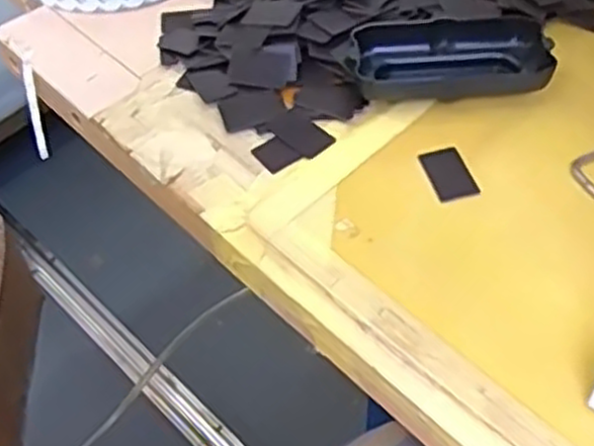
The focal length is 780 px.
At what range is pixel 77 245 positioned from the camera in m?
1.425

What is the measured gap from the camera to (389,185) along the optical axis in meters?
0.410

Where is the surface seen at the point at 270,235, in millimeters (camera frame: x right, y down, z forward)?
(-13, 6, 393)

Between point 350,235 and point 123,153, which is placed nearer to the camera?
point 350,235

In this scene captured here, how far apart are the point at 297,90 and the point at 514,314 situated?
0.188m

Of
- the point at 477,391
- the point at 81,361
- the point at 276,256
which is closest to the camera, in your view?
the point at 477,391

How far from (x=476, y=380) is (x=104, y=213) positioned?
1182 mm

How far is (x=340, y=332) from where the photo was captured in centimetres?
36.7

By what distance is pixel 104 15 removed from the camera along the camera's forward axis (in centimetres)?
53.5

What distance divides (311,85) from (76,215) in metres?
1.066

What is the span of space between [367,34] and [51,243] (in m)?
1.106

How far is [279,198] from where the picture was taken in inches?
16.13

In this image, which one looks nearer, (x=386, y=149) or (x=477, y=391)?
(x=477, y=391)

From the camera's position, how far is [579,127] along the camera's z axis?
0.429m

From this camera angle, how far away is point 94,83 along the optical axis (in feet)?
1.629

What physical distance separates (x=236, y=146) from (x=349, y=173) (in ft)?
0.225

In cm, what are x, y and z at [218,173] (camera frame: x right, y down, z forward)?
(-4.4, -2.8, 43.6)

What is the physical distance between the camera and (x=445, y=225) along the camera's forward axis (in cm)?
39.7

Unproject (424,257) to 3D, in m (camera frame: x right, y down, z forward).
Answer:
(0.063, 0.017, 0.385)

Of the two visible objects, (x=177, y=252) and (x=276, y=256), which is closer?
(x=276, y=256)

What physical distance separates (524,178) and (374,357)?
5.13 inches

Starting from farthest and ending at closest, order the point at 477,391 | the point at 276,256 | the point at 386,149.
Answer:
the point at 386,149 → the point at 276,256 → the point at 477,391

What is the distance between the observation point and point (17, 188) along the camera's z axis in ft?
4.820
